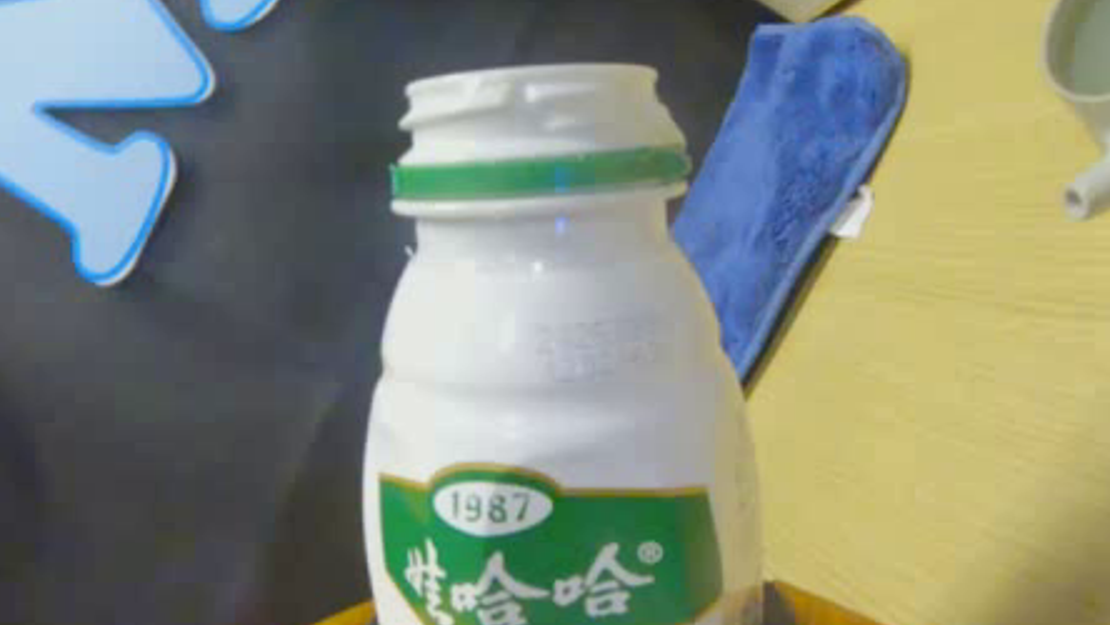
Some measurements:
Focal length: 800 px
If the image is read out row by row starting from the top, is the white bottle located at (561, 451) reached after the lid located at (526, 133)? yes
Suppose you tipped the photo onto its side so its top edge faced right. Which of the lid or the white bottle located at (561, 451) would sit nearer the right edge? the lid
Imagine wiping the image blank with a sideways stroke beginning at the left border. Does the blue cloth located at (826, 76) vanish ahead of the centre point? no
